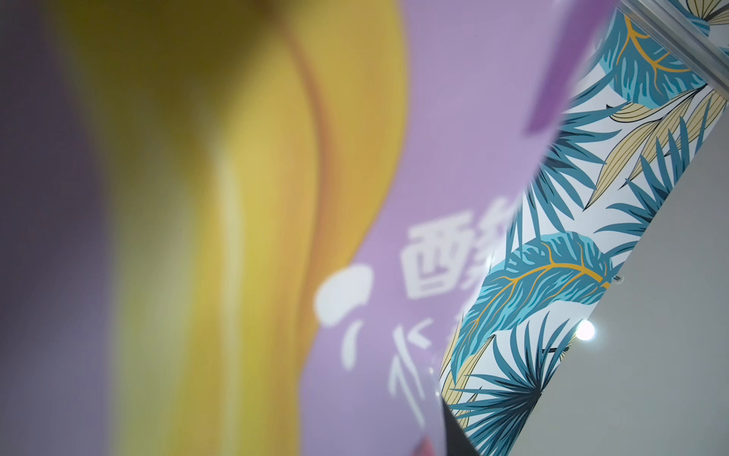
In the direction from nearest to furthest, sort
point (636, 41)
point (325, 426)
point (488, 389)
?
1. point (325, 426)
2. point (636, 41)
3. point (488, 389)

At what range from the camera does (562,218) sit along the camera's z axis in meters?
0.63

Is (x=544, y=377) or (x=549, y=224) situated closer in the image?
(x=549, y=224)

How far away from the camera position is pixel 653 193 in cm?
65.8

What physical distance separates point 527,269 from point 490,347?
213 millimetres

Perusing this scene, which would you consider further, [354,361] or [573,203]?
[573,203]

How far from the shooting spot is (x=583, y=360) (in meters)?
0.73

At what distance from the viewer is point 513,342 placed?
68.6cm

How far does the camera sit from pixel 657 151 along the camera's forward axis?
2.066 ft

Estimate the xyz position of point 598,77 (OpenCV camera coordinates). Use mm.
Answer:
(523, -298, 555)

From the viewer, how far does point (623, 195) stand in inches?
25.35

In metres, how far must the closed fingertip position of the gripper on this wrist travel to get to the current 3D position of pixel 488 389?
0.80

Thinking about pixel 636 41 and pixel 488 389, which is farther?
pixel 488 389

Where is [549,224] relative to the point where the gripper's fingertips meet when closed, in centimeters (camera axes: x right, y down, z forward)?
(46.6, -5.0, 53.0)

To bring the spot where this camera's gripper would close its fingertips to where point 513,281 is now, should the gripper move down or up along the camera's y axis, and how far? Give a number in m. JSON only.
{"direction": "down", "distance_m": 0.083}

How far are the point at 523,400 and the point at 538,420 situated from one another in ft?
0.30

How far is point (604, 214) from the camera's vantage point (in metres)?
0.65

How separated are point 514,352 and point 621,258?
1.224ft

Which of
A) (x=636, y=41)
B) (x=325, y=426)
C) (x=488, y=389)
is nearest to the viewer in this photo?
(x=325, y=426)

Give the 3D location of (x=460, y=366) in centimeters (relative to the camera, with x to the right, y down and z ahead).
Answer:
(26.8, 34.9, 67.3)

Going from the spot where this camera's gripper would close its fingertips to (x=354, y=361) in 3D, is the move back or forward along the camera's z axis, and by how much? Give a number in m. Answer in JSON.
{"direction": "back", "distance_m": 0.023}

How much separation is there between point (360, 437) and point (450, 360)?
70.5 cm

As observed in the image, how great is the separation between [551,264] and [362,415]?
766 millimetres

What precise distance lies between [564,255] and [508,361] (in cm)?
30.1

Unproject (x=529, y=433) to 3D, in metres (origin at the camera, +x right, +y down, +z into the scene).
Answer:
(0.514, 0.583, 0.766)

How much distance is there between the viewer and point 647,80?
578 millimetres

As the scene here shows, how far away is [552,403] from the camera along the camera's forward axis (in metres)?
0.75
